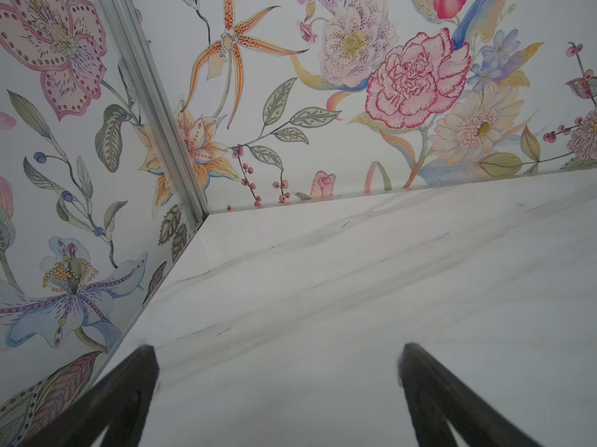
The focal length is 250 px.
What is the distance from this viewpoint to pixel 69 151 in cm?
30.4

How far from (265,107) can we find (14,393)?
0.477 metres

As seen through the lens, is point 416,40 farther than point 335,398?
Yes

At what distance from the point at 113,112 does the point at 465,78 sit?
1.819ft

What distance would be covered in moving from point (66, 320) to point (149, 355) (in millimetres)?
313

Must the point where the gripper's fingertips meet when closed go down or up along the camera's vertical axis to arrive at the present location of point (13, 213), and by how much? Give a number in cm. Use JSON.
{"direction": "up", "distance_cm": 5.8}

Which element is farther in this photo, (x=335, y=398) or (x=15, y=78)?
(x=15, y=78)

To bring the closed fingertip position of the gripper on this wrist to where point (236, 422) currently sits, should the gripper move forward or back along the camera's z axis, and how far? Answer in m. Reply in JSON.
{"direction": "forward", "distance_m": 0.103}

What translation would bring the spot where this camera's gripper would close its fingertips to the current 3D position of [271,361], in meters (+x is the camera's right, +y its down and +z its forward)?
(-0.019, 0.072, 0.139)

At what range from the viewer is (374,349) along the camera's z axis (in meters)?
0.231

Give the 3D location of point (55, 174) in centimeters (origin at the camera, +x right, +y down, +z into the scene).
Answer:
(-30.0, -5.7, 28.7)

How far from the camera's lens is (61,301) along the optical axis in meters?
0.286

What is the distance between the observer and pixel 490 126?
0.443m

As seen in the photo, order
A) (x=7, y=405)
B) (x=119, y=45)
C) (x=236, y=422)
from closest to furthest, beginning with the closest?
(x=236, y=422), (x=7, y=405), (x=119, y=45)

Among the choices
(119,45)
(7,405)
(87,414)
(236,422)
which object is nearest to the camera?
(87,414)

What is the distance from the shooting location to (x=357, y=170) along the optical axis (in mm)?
490

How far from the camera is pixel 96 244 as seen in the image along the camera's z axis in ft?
1.089

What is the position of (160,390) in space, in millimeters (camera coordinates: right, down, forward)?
(-129, 146, 227)

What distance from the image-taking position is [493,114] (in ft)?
1.424

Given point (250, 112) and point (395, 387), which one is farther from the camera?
point (250, 112)

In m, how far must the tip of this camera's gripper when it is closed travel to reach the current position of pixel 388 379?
0.154

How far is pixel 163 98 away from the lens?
0.442m

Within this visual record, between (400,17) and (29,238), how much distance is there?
554mm

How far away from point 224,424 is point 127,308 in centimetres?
26.9

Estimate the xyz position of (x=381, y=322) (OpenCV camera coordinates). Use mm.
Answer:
(79, 89, 251)

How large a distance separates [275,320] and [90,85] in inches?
15.70

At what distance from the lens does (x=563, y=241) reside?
0.994 ft
